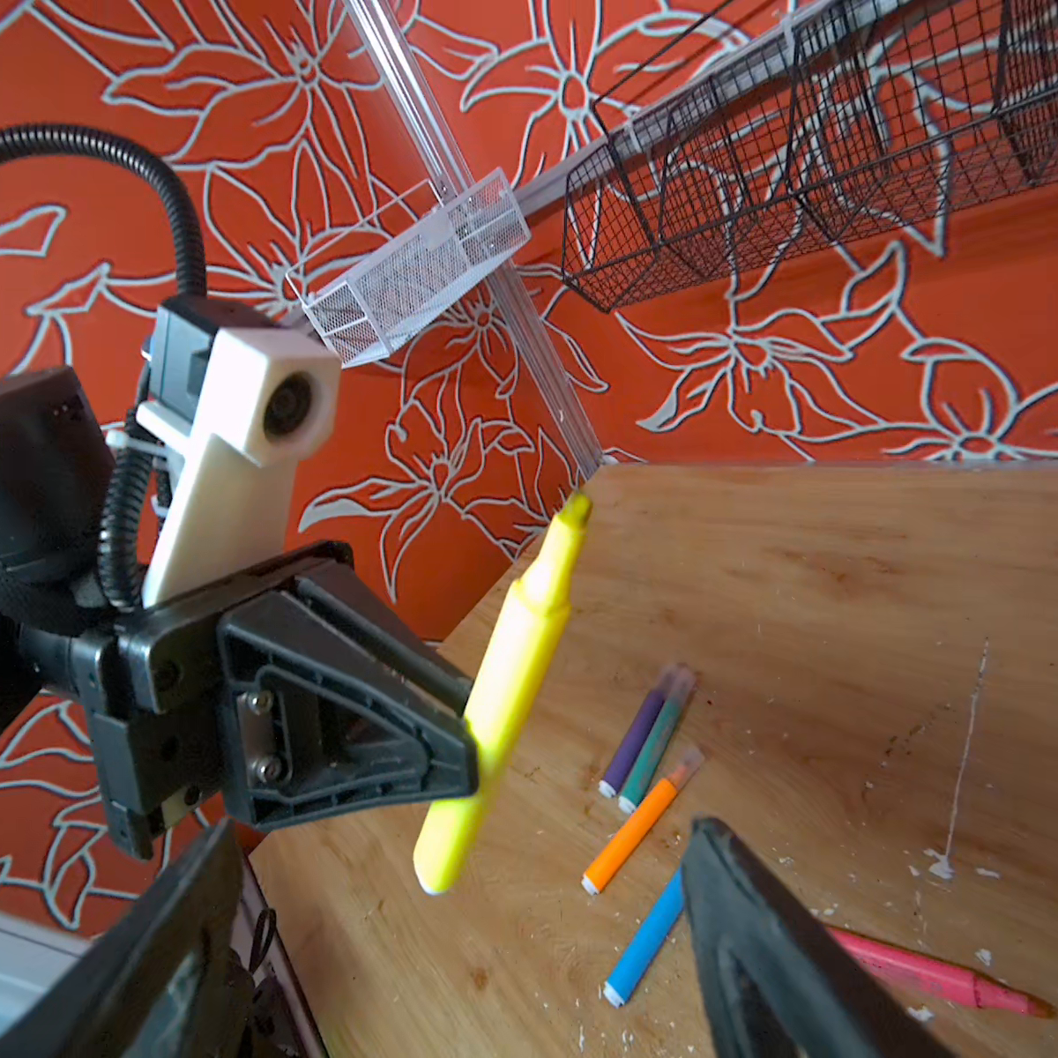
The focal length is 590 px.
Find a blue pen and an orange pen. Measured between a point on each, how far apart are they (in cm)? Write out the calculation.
Blue pen: at (650, 938), depth ≈ 39.3 cm
Orange pen: at (644, 817), depth ≈ 45.7 cm
Offset across the image ≈ 4.7 cm
Depth offset = 45.7 − 39.3 = 6.4 cm
Total distance = √(offset across the image² + depth offset²) = √(4.7² + 6.4²) = 7.9 cm
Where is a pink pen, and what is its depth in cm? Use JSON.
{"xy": [949, 982], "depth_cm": 30.2}
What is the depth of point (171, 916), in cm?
7.1
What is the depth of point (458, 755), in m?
0.148
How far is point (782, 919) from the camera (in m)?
0.069
